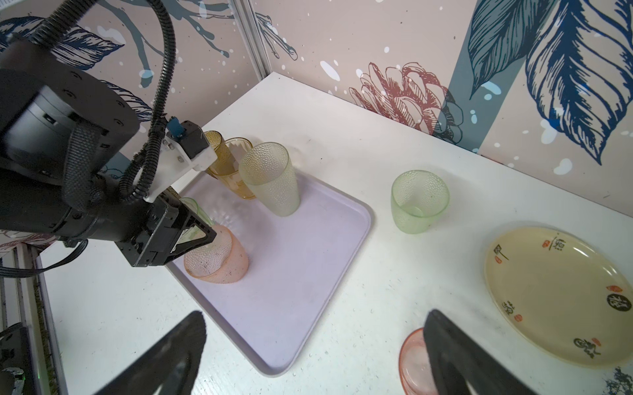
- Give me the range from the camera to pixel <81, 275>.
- 0.429 metres
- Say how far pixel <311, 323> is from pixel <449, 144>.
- 0.390 metres
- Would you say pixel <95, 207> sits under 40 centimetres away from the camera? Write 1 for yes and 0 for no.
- 1
